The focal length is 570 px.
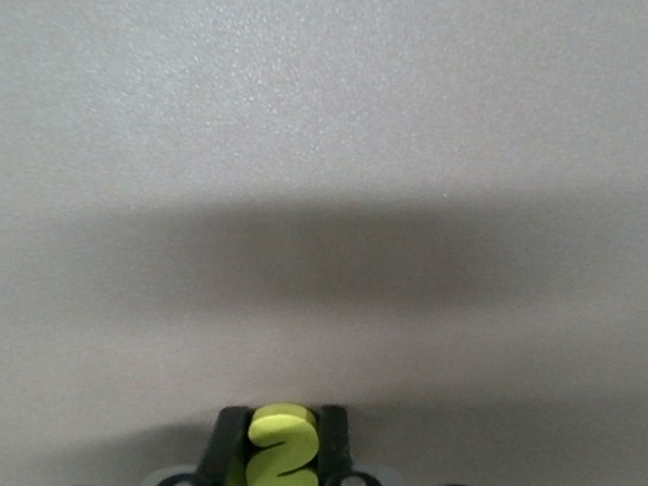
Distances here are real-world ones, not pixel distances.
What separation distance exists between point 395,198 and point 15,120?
100 mm

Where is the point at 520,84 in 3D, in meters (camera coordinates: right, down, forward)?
(0.050, -0.040, 0.144)

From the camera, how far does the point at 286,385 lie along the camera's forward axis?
0.155m

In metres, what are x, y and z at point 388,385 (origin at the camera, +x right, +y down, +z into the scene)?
(0.017, 0.038, 0.156)

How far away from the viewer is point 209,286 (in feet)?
0.495

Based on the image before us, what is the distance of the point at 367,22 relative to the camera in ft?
0.464

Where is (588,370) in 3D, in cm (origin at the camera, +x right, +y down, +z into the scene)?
(7.2, 3.5, 15.6)

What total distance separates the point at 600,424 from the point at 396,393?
0.188ft

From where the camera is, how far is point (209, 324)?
153mm

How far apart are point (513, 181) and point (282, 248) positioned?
6.3cm

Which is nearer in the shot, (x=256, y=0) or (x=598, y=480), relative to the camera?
(x=256, y=0)

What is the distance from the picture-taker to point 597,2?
0.142 meters

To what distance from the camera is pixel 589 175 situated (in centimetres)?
14.8

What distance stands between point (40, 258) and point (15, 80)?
0.046 metres

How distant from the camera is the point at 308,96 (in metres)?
0.144

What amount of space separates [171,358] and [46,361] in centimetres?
3.4

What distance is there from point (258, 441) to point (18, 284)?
0.076 meters

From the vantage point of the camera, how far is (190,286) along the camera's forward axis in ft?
0.495

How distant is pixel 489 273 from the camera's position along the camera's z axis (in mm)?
152

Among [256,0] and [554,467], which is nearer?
[256,0]
